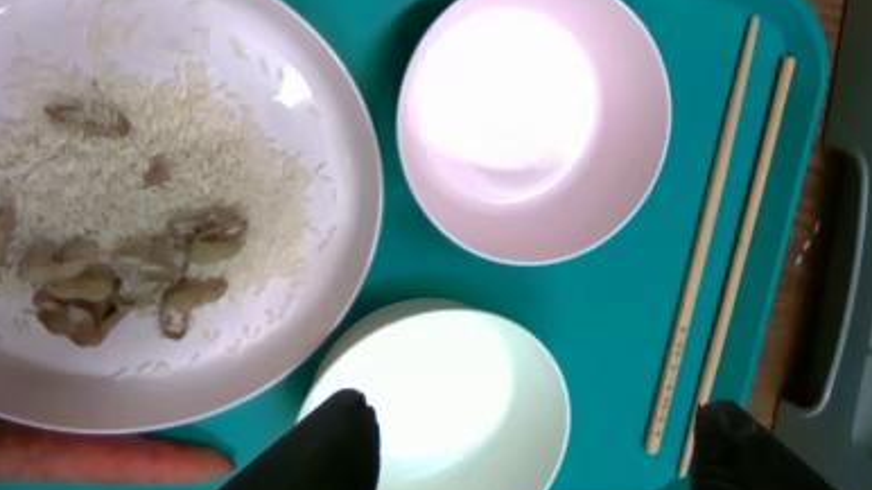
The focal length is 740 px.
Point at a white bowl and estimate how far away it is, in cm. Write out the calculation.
Location: (532, 132)
Edges: (398, 118), (669, 118)
Apparent span = 669 - 398 = 271 px
True span ≈ 11.5 cm
Depth = focal length · true span / apparent span = 740 · 11.5 / 271 = 31.4 cm
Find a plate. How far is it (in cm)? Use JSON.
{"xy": [80, 7], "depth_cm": 27.0}
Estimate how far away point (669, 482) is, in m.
0.41
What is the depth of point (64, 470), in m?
0.28
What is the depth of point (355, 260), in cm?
31.2
